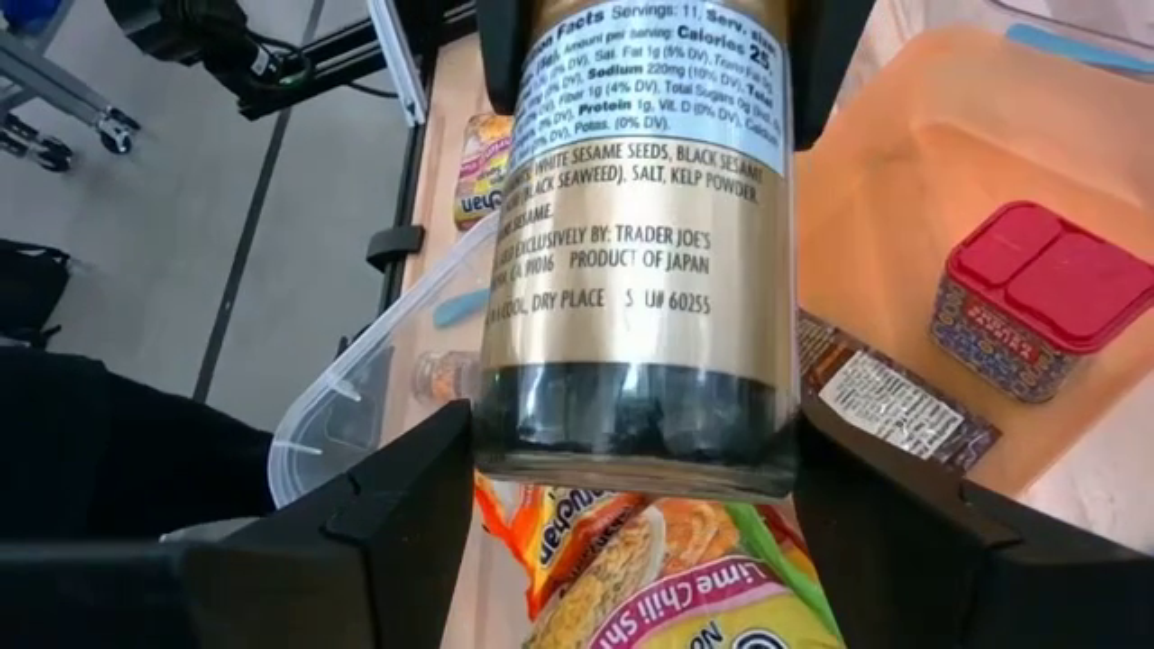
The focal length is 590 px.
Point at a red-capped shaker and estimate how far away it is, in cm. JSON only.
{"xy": [1043, 296], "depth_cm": 23.8}
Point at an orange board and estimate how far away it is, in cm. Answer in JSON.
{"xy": [902, 199], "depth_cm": 36.4}
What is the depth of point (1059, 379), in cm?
25.6
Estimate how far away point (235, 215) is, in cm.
225.1
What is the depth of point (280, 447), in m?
0.282
